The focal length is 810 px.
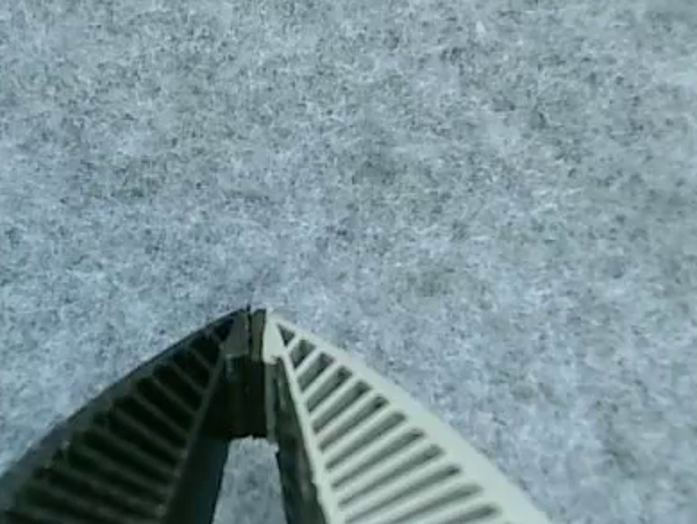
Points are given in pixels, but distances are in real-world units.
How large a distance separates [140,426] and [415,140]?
5.7 cm

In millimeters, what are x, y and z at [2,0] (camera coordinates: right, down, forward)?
(-54, -41, 121)

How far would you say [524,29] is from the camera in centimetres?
12.2

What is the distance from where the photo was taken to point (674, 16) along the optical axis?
12.4 cm

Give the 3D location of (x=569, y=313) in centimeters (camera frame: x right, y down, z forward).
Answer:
(3.4, 0.8, 12.8)

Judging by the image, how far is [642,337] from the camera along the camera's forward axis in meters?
0.130

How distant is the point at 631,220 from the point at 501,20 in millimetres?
37

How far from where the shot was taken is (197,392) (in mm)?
102

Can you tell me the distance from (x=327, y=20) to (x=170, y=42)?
24 mm

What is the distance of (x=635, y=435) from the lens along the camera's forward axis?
130 mm

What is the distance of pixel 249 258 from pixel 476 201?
3.5cm

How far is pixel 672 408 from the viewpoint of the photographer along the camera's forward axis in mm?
130

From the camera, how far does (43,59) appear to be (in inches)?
4.59

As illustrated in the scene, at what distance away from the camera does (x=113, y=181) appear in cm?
11.8

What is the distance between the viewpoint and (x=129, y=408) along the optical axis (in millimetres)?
98

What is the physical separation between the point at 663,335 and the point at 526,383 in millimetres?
22

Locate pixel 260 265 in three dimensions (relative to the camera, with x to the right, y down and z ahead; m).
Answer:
(-0.013, 0.001, 0.119)
